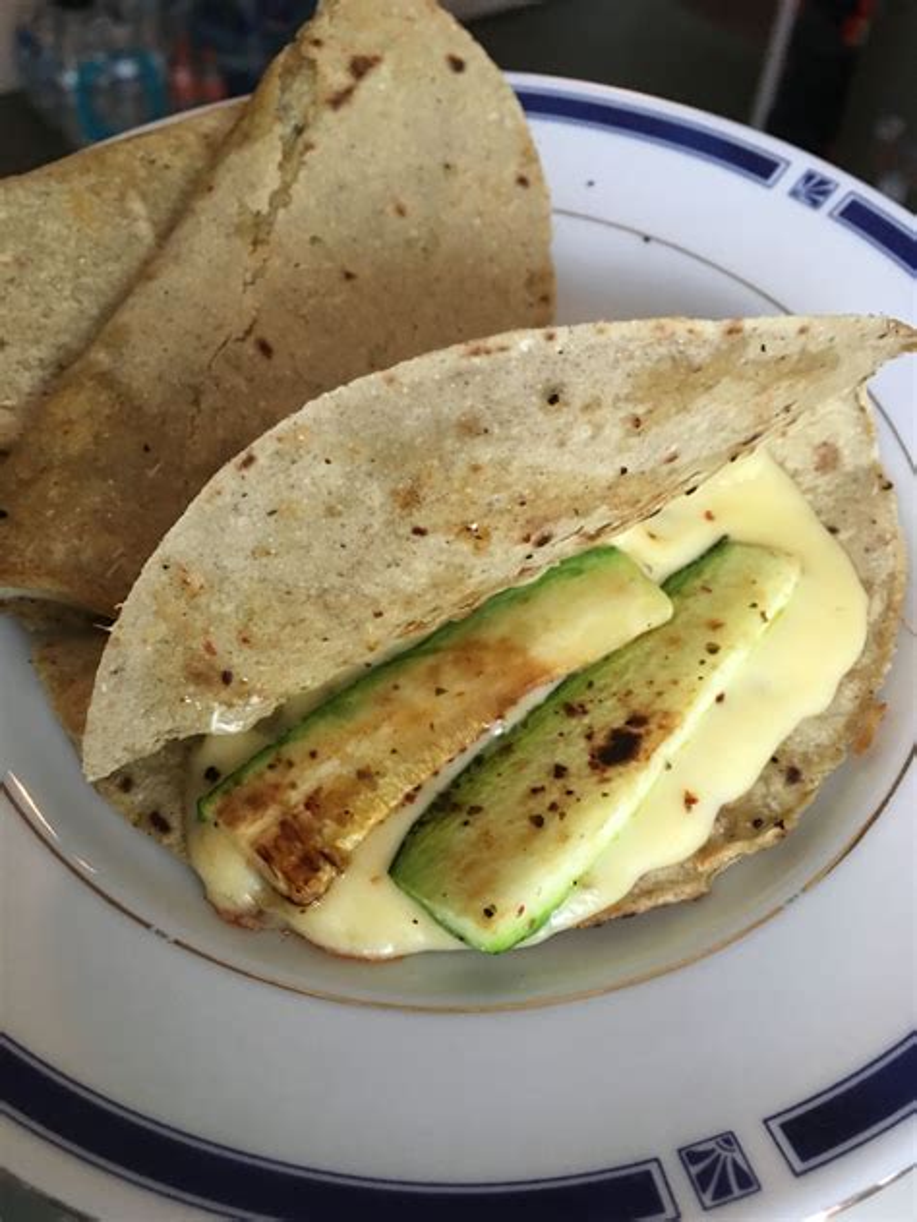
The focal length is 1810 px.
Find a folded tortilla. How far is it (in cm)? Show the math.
Pixel: (794, 768)
Edge pixels: (105, 791), (902, 590)
Size in pixels = √((902 − 105)² + (791 − 590)²) = 822 px
True size ≈ 13.7 cm
Distance = focal length × true size / size in pixels = 1810 × 13.7 / 822 = 30.2 cm
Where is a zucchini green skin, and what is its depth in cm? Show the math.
Pixel: (418, 718)
Edge pixels: (240, 845), (635, 567)
Size in pixels = √((635 − 240)² + (845 − 567)²) = 483 px
True size ≈ 7.7 cm
Distance = focal length × true size / size in pixels = 1810 × 7.7 / 483 = 28.9 cm
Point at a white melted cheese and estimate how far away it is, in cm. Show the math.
Pixel: (699, 764)
Edge pixels: (252, 915), (856, 579)
Size in pixels = √((856 − 252)² + (915 − 579)²) = 691 px
True size ≈ 11.3 cm
Distance = focal length × true size / size in pixels = 1810 × 11.3 / 691 = 29.6 cm
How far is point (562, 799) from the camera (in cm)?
28.3
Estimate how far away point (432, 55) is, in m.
0.313
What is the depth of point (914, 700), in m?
0.301
